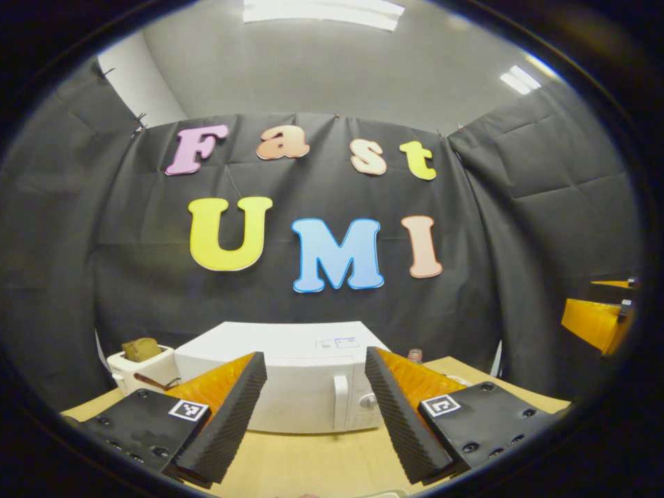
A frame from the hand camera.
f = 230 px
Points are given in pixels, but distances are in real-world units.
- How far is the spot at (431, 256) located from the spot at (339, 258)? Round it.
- Approximately 45 cm
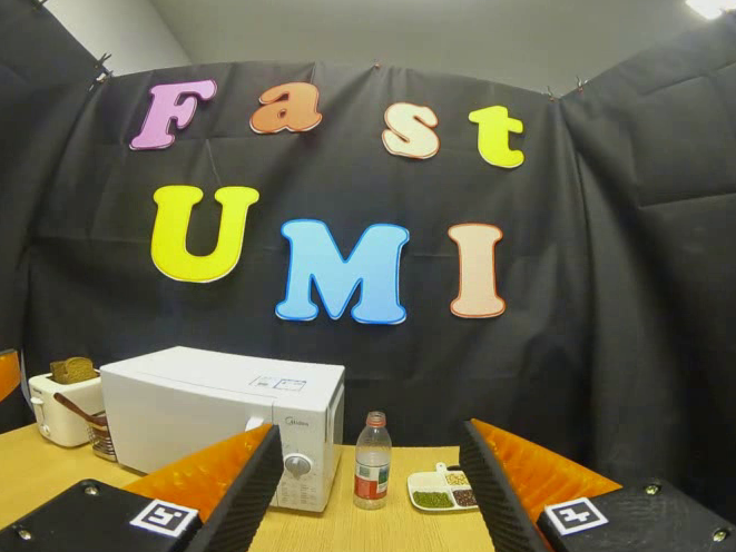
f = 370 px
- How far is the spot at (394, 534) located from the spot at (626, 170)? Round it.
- Approximately 107 cm
